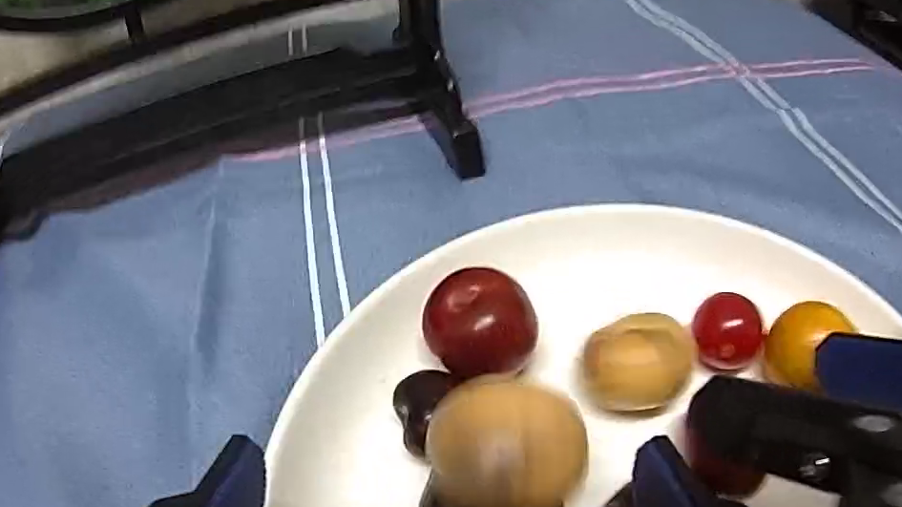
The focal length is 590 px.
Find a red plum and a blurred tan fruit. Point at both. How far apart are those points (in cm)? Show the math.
Red plum: pixel (479, 321), depth ≈ 19.7 cm
Blurred tan fruit: pixel (505, 450), depth ≈ 14.4 cm
Difference in the image plane ≈ 3.0 cm
Depth difference = 19.7 − 14.4 = 5.3 cm
Straight-line distance = √(difference in the image plane² + depth difference²) = √(3.0² + 5.3²) = 6.1 cm
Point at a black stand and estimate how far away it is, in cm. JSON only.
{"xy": [455, 139], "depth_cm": 32.7}
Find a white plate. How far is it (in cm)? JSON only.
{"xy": [589, 254], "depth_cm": 24.0}
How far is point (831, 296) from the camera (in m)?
0.207
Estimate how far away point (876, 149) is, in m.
0.304
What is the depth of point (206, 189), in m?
0.337
